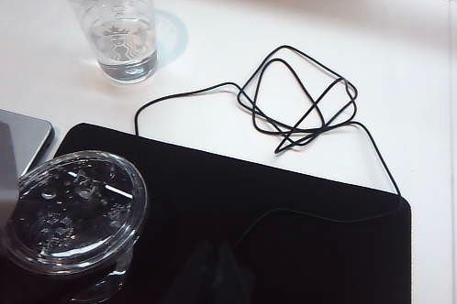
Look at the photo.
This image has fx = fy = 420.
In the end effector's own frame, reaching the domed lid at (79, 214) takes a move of 12 cm left, 14 cm down and 14 cm forward.
